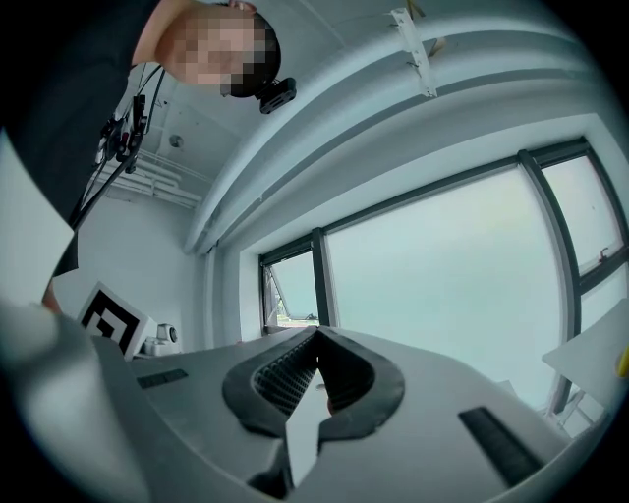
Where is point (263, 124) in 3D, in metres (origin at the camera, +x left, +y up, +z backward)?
(0.244, 0.588, -0.549)

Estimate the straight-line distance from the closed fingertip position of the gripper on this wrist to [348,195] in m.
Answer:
0.849

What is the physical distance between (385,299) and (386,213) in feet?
1.922

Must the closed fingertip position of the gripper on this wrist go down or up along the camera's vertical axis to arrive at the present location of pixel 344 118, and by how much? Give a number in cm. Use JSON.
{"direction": "up", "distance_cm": 67.5}

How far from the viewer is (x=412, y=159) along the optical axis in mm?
586

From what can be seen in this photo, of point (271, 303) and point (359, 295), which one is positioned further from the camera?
point (271, 303)

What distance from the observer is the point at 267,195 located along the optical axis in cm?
111.1

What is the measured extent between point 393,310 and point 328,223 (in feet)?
2.622

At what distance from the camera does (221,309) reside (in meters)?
1.774

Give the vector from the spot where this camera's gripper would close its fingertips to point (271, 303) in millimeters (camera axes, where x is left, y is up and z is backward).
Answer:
(527, -580, -1579)

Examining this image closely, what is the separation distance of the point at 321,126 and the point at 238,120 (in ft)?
5.266

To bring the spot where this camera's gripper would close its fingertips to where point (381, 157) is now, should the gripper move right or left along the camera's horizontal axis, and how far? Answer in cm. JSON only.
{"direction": "right", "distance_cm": 36.0}

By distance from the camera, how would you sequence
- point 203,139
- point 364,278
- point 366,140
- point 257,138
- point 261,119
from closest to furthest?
point 261,119
point 257,138
point 366,140
point 364,278
point 203,139

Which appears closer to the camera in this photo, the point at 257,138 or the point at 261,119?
the point at 261,119

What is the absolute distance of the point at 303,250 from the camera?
4.403 feet

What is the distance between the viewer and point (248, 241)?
4.855 feet

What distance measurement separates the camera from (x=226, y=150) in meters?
1.732

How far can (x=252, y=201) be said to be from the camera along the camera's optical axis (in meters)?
1.071

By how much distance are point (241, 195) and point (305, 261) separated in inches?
31.20

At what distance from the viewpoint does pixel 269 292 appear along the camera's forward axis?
1712 millimetres

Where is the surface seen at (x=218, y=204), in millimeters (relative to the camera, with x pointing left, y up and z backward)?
(960, 448, -1277)

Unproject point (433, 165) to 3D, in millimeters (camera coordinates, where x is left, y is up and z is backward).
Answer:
(-621, 448, -601)

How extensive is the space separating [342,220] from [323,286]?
0.526m

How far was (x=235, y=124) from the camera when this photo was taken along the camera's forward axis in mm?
1403

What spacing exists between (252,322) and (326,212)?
1384 millimetres

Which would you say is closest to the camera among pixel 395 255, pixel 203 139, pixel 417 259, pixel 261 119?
pixel 261 119
